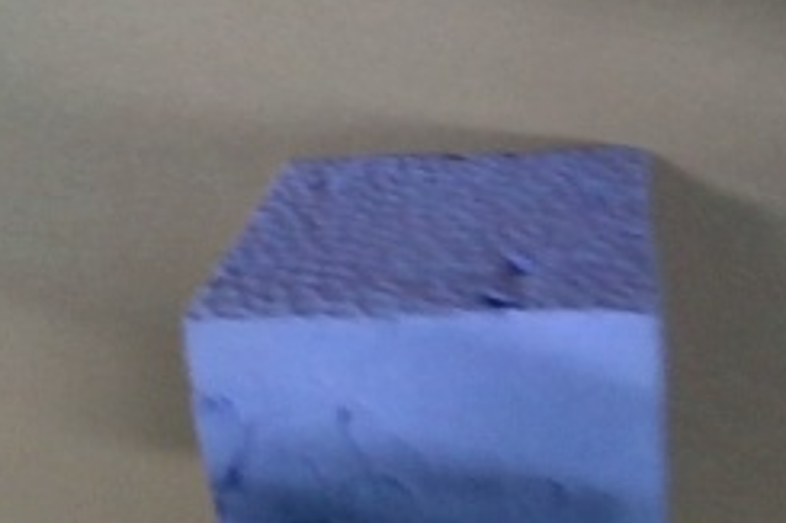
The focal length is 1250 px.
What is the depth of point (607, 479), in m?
0.155
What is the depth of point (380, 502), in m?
0.162
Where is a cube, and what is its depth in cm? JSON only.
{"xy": [428, 370], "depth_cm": 15.5}
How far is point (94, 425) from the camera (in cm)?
23.5
